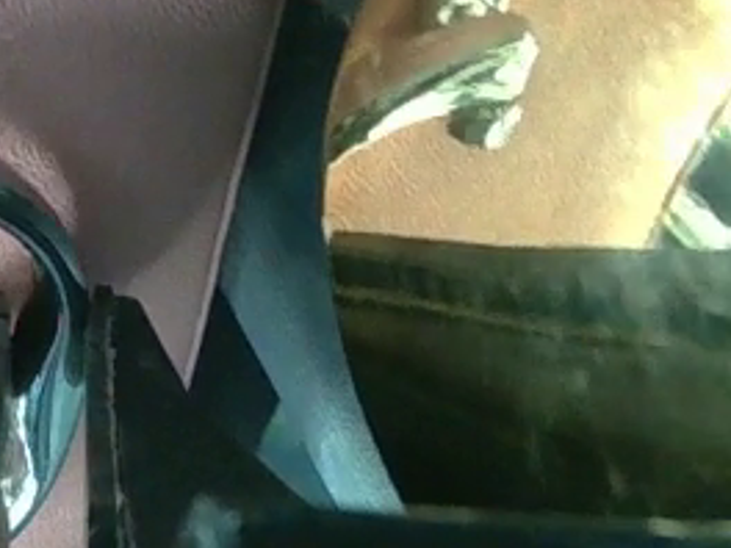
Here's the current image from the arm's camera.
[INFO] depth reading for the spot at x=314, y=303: 5.9 inches
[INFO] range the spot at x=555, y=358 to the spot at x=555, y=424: 0.2 inches
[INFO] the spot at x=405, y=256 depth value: 3.5 inches
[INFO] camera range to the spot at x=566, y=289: 3.1 inches
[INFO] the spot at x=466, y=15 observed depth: 3.1 inches
